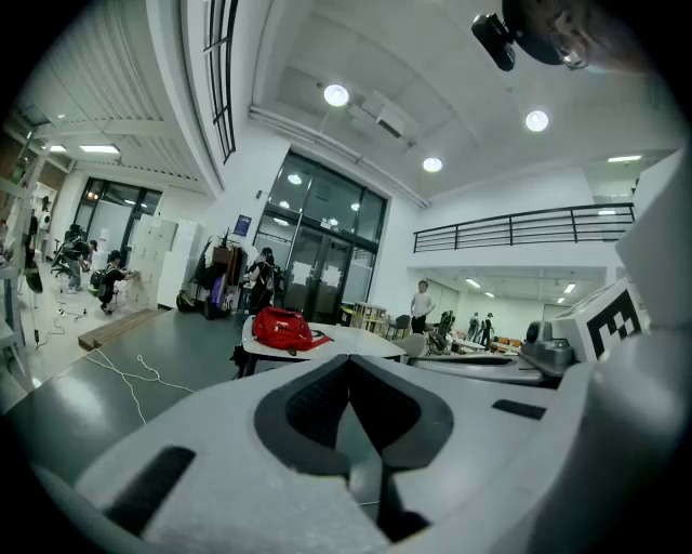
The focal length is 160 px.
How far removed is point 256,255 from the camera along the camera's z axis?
312.1 cm

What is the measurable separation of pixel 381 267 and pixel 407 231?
5.730 ft

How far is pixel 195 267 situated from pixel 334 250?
3.27 metres

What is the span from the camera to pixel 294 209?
380.1 cm

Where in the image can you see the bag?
(283,329)

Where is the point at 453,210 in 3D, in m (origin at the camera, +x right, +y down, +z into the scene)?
(3.332, -2.080, 4.349)

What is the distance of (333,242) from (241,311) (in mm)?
2820

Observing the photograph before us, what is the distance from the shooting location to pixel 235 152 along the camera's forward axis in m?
2.76

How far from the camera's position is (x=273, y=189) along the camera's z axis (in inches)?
138.63

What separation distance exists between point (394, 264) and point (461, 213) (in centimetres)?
258.2

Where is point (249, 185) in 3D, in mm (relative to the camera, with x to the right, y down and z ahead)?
(-2145, -2037, 3043)

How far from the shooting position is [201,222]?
2.60 meters

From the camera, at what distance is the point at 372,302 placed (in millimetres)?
4680

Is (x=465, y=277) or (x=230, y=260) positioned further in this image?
(x=465, y=277)

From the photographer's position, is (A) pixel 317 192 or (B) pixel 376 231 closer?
(A) pixel 317 192

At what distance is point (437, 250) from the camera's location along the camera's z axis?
4.66m

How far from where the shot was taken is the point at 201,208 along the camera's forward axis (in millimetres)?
2576

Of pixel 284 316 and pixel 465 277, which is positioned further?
pixel 465 277
